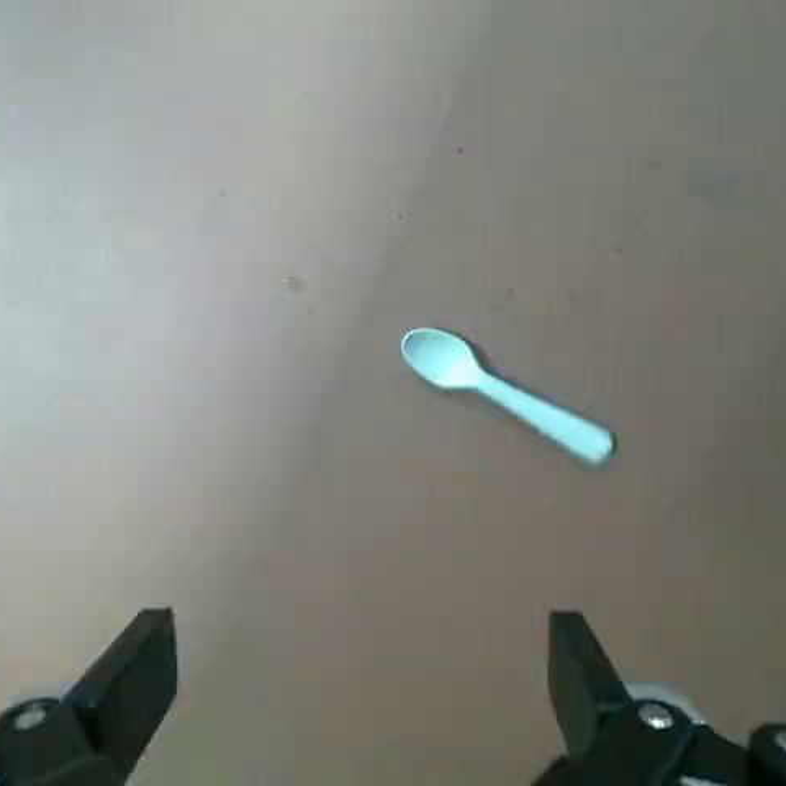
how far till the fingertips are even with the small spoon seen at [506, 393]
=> About 25.6 cm.
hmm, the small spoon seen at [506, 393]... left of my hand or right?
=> Right.
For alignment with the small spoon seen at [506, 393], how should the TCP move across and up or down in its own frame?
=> Right 7.5 cm and up 2.7 cm.
